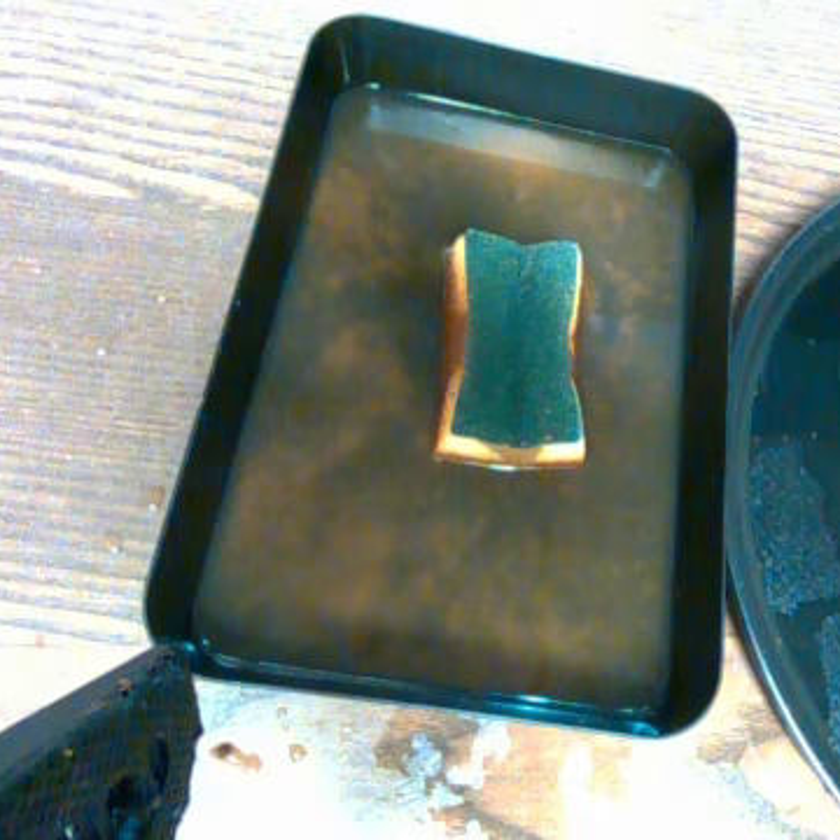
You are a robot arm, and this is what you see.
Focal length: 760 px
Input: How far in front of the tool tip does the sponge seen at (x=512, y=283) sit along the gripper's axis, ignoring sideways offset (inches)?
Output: Still 9 inches.
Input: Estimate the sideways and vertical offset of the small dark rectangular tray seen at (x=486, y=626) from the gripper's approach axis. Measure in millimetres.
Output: You'd move 14 millimetres to the left and 118 millimetres down.
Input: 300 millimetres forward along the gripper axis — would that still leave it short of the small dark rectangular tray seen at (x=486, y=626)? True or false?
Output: False.
